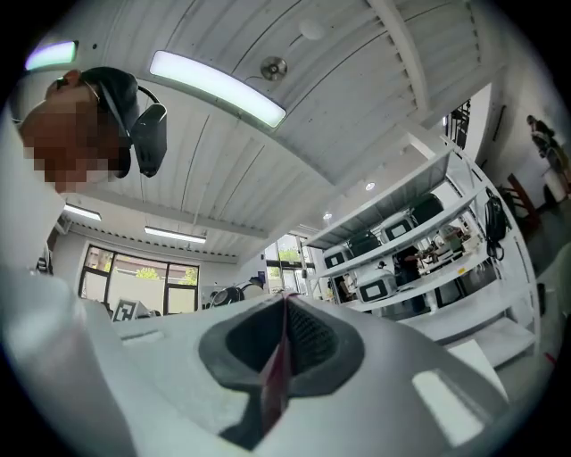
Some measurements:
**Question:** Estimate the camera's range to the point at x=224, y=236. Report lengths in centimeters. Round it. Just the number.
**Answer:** 339

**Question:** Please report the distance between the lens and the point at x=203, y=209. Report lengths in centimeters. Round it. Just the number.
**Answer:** 239

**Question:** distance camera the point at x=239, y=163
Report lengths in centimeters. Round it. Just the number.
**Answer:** 177

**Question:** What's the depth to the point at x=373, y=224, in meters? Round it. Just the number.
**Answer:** 1.63

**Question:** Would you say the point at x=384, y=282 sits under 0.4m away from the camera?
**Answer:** No

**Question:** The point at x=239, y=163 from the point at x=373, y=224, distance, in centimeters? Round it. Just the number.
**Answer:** 204

